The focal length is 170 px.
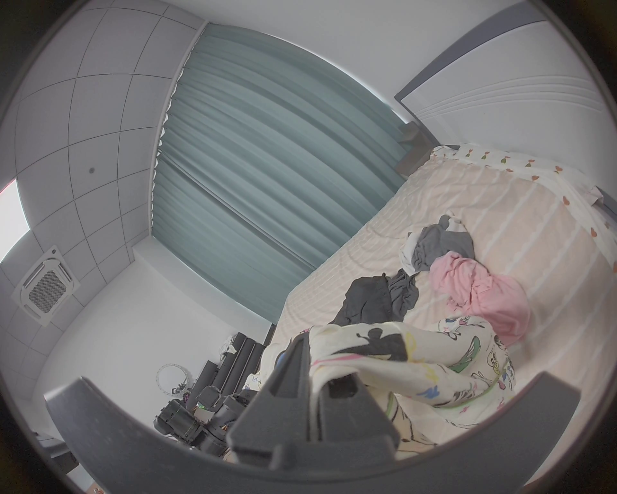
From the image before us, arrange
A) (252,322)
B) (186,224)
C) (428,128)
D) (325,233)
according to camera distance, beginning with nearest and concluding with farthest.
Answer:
(428,128)
(325,233)
(186,224)
(252,322)

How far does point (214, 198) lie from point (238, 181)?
41.9 cm

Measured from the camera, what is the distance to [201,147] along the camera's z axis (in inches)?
56.49

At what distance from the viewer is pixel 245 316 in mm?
2695

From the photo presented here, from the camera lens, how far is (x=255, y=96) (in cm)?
111.2

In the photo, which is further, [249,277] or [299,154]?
[249,277]

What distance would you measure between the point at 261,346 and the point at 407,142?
129.09 inches

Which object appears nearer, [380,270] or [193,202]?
[380,270]

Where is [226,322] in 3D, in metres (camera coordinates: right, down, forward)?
(-1.349, 1.261, 2.442)

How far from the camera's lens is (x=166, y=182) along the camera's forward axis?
1742mm

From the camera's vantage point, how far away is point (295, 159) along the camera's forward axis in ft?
4.517

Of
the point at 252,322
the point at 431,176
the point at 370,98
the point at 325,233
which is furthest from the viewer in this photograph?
the point at 252,322

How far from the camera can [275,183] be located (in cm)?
152.7

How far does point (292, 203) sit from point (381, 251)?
3.406 feet

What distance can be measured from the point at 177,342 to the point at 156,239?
188.4 centimetres

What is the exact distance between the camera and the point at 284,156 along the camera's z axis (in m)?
1.374

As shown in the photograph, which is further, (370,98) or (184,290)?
(184,290)

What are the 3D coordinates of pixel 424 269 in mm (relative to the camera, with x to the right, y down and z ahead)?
(388, 76, 482)

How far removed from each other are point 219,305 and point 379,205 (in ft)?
9.198

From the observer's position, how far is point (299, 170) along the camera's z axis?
1.419 m

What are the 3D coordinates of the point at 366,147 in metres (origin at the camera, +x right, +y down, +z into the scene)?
(0.498, -0.844, 1.250)

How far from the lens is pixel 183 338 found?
205.8 centimetres

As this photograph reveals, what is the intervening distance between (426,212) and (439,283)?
0.366m
